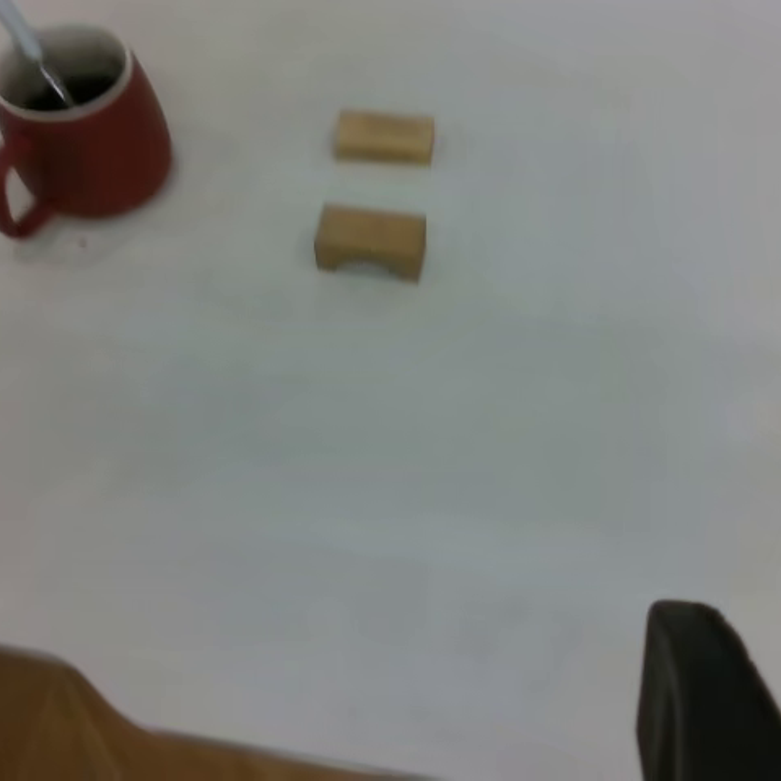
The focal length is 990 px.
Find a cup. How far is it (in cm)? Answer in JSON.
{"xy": [93, 145], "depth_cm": 55.1}
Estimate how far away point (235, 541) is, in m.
0.493
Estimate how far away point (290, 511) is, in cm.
50.1
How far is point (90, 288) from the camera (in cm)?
56.9
